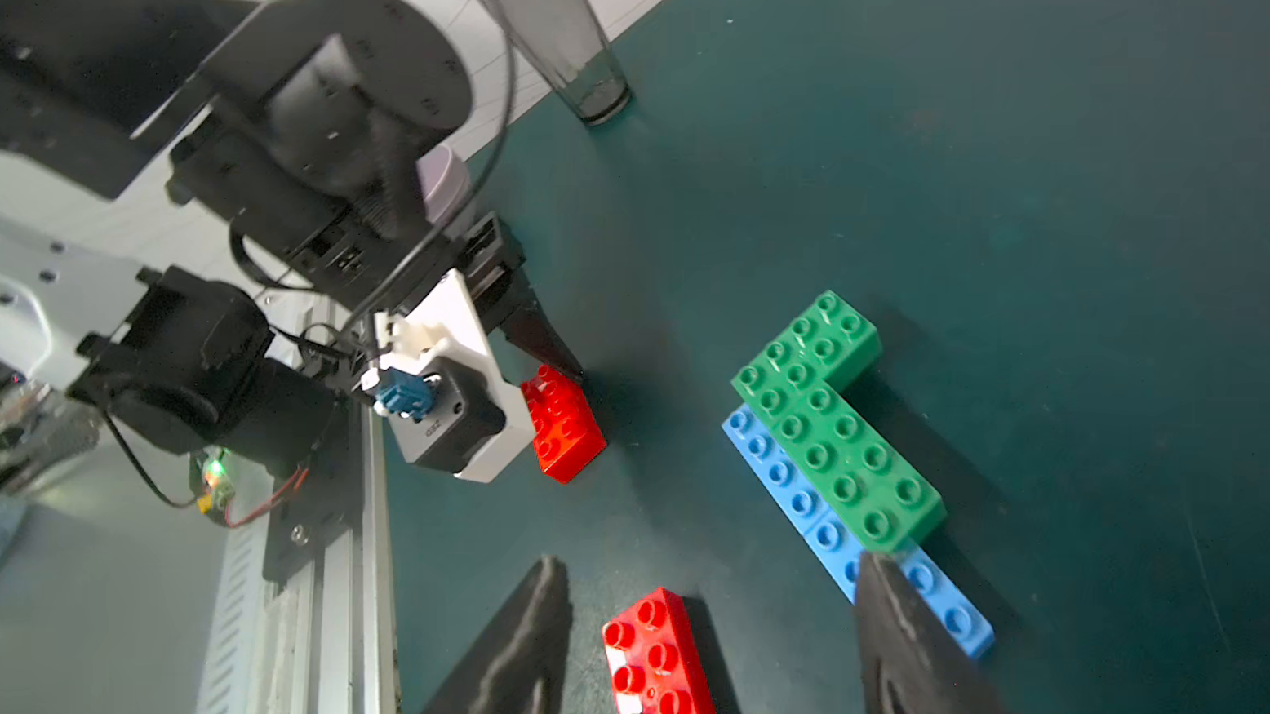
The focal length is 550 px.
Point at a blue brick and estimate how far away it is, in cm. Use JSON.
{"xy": [795, 495], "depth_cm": 23.3}
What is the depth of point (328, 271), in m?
0.25
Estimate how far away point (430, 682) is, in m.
0.28
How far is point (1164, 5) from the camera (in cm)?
34.3
